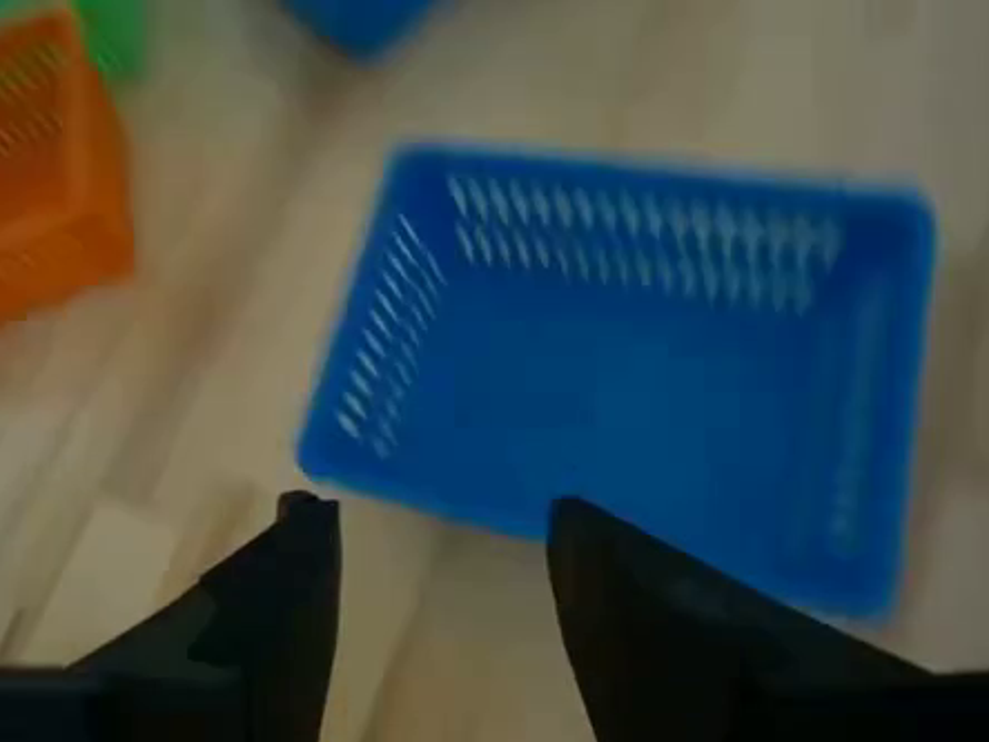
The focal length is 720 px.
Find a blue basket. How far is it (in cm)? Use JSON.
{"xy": [629, 366], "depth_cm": 25.6}
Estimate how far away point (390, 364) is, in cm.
25.6
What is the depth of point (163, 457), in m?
0.29
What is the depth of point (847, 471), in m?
0.19
